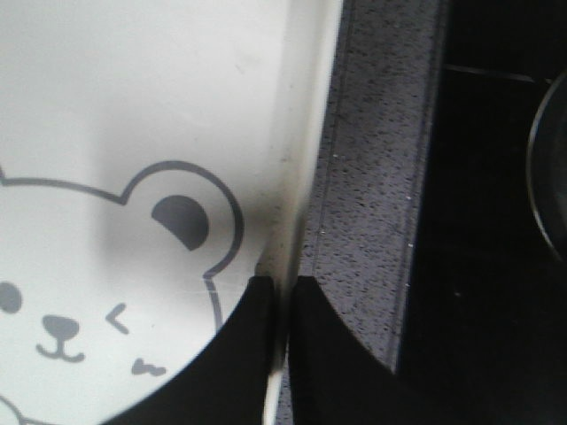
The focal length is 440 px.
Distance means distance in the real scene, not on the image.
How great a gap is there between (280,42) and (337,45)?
17.4 cm

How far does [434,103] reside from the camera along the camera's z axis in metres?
0.28

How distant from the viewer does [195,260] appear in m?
0.13

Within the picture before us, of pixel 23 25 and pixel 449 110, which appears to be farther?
pixel 449 110

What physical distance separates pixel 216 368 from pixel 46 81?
9.8 cm

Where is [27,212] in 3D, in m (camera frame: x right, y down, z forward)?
(-0.075, 0.004, 0.131)

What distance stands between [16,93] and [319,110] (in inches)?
3.46

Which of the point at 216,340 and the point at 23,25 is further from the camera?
the point at 23,25

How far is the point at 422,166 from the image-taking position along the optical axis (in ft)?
0.93

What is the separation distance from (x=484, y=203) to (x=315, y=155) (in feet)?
0.61

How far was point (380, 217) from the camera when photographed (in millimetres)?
283

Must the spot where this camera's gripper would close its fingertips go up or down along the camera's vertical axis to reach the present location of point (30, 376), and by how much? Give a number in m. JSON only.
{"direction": "down", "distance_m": 0.024}

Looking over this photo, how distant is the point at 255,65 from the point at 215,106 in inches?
0.66

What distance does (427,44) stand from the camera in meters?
0.29

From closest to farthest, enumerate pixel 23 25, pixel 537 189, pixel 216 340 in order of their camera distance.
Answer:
pixel 216 340 → pixel 23 25 → pixel 537 189

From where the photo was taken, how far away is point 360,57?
0.29m

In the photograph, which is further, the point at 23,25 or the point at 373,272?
the point at 373,272

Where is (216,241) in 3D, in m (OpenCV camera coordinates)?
(-0.020, 0.013, 0.133)

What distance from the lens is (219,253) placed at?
5.25 inches

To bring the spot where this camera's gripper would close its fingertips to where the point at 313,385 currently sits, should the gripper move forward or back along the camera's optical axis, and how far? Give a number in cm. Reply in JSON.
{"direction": "back", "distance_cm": 4.8}

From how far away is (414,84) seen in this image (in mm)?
286

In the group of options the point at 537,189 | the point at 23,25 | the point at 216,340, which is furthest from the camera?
the point at 537,189

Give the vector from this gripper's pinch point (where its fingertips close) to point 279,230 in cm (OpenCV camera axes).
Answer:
(-0.1, -2.0, 1.2)

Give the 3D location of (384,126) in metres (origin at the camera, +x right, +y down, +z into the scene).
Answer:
(0.065, -0.047, 0.286)

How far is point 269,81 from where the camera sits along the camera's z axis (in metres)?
0.13

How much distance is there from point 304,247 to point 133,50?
182 millimetres

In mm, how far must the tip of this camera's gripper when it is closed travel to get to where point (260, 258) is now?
19
